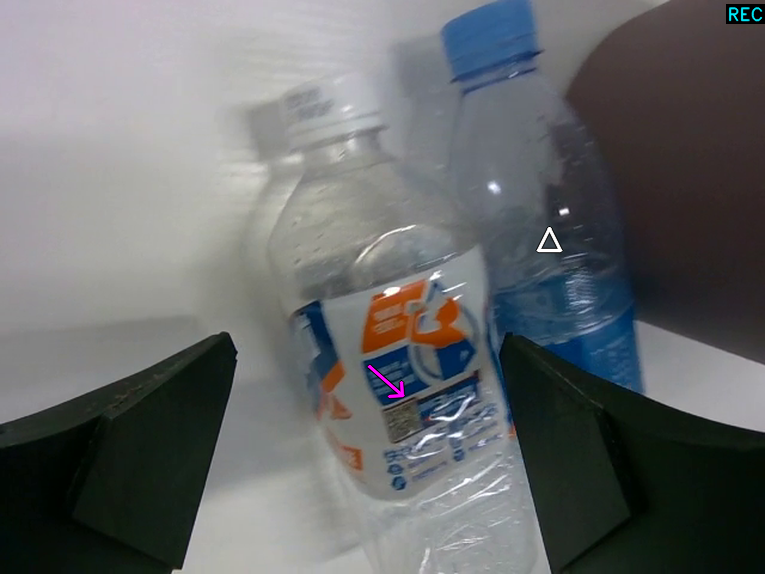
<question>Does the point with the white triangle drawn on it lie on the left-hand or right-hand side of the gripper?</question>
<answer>right</answer>
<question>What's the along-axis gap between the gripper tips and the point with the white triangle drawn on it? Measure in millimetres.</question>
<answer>approximately 40 mm</answer>
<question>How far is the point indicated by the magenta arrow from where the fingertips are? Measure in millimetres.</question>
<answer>approximately 20 mm</answer>
